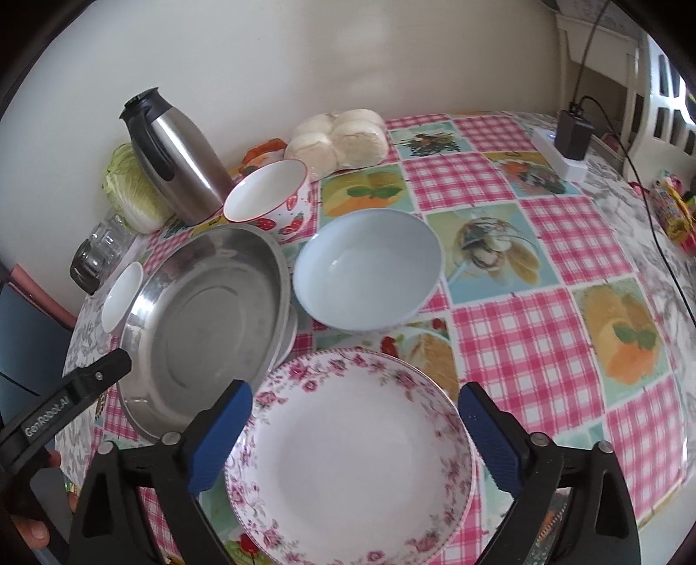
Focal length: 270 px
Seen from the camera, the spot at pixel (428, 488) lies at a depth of 6 inches.
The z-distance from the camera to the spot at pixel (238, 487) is 6 inches.
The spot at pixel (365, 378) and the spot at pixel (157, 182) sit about 18 inches from each other.
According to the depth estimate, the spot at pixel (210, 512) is 7 inches from the camera.
